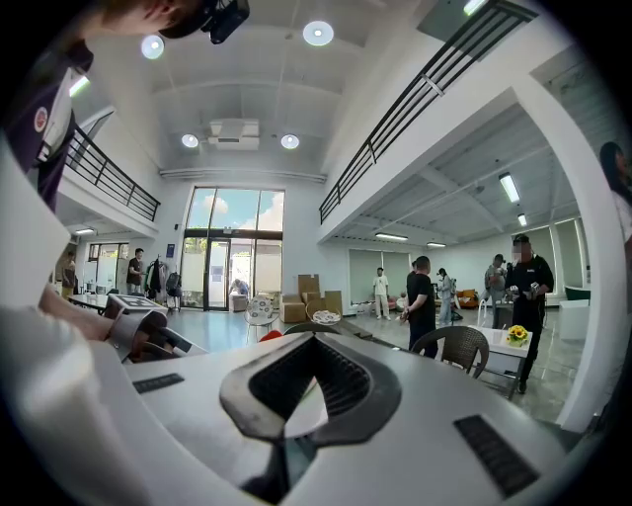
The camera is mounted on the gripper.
Order the spot at x=189, y=331 and the spot at x=326, y=129 by distance to the camera: which is closest?
spot at x=189, y=331
Depth check: which is nearer the camera, the spot at x=418, y=313 or the spot at x=197, y=170?
spot at x=418, y=313
Guess how far the spot at x=266, y=264 is from the lens. Measure in metres. Leave out the unit.
4.34
What depth would a depth sensor at the camera report for the spot at x=308, y=249? Measure in metres. Leave out the unit.
4.51
